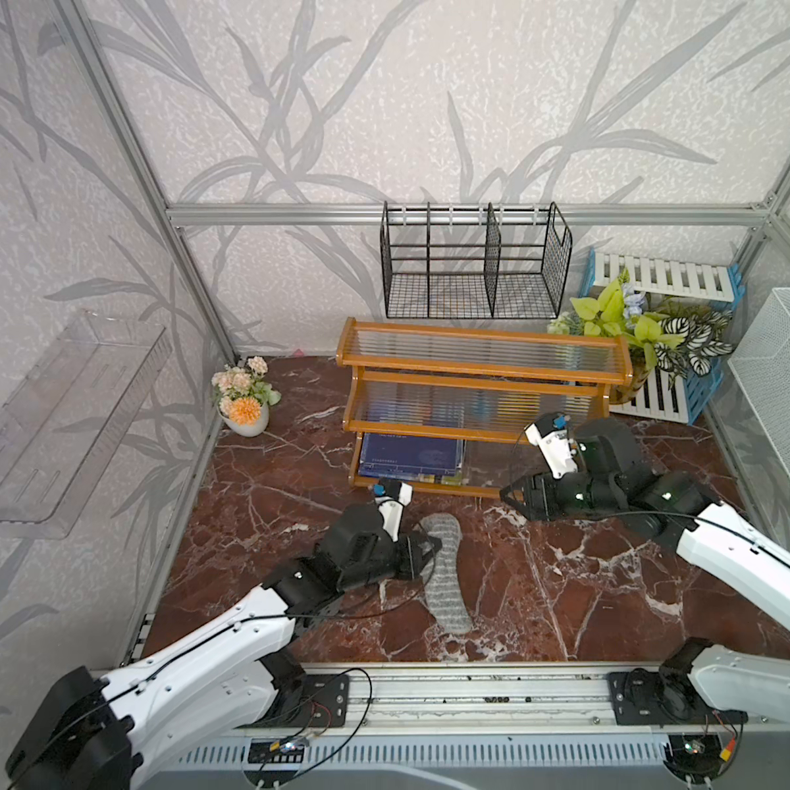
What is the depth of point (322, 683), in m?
0.761
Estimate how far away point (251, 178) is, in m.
0.924
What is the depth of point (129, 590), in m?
0.886
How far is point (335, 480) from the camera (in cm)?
100.1
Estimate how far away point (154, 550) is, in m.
0.956
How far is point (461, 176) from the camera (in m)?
0.928
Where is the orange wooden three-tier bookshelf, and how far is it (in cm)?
(428, 408), 107.6 cm
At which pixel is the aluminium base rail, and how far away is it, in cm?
(526, 702), 76.2 cm
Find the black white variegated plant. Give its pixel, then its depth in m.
(700, 326), 0.913 m
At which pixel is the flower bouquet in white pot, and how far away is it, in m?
(243, 395), 0.999 m
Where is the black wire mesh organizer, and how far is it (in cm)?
(461, 261), 107.2 cm
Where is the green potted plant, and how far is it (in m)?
(617, 309), 0.943 m
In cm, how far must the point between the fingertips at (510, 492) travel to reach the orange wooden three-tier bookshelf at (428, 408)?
36.6
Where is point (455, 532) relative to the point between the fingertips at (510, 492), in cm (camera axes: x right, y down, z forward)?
-8.5, 8.1, 6.2
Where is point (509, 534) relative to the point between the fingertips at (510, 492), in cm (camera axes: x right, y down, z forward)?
2.2, 11.6, 17.2
